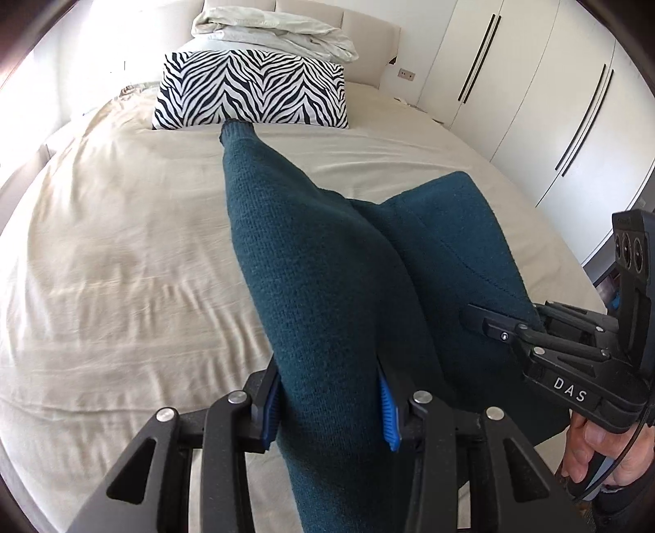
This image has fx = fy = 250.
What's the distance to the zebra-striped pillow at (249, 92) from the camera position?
53.1 cm.
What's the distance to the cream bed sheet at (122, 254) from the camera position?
24.2 cm.
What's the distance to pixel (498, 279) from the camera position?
14.9 cm.
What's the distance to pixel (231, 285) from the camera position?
26.1 cm.
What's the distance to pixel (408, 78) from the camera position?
162.6 cm.
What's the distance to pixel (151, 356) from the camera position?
18.9 cm.
